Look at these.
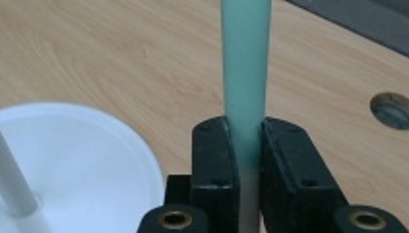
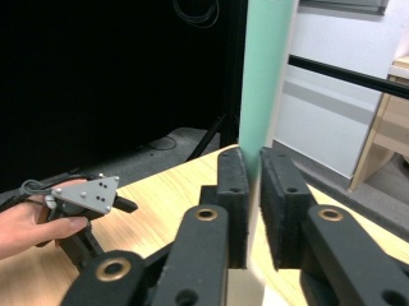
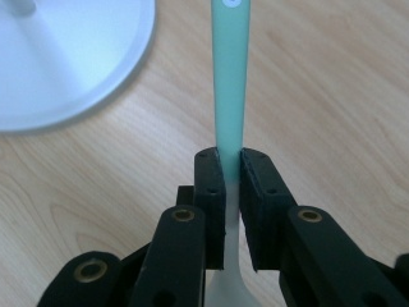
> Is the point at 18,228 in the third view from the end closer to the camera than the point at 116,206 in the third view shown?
No
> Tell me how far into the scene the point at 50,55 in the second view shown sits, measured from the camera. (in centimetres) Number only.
129.3
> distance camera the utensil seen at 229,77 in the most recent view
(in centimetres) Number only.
8.5
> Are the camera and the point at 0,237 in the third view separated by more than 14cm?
Yes
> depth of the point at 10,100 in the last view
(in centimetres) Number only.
20.5
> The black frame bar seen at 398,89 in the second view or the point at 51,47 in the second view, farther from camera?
point at 51,47 in the second view
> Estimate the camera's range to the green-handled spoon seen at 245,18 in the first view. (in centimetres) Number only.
8.6
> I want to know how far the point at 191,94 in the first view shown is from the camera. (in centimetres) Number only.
40.8
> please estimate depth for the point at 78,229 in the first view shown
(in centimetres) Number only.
30.3
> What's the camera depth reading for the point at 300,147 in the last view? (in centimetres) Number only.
22.1
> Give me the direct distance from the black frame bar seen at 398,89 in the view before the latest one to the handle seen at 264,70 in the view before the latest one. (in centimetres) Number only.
112.6
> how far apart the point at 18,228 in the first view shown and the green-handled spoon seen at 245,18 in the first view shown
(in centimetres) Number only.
27.7
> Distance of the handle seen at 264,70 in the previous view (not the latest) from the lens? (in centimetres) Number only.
8.4
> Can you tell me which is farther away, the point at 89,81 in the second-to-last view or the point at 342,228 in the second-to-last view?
point at 89,81 in the second-to-last view
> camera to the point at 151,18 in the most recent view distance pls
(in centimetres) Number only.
22.7
